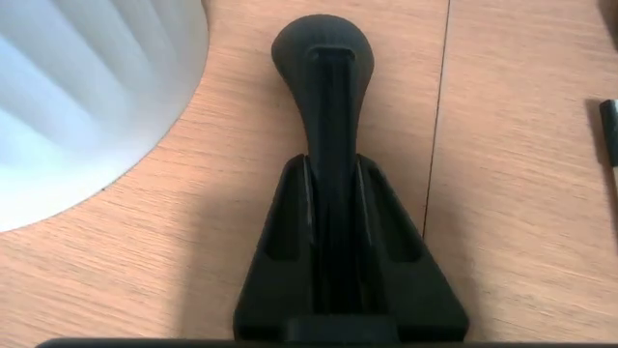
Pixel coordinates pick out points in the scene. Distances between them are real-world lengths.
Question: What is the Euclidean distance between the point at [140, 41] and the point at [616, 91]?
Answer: My estimate is 23.1 centimetres.

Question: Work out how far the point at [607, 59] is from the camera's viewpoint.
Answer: Looks like 16.1 centimetres.

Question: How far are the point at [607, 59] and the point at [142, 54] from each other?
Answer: I'd say 23.2 centimetres.

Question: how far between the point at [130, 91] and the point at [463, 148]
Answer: I get 15.9 centimetres.

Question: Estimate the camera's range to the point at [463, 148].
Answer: Close to 14.9 centimetres.

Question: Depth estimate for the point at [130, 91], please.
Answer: 14.8 centimetres.

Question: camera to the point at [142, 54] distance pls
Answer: It's about 14.5 centimetres away.

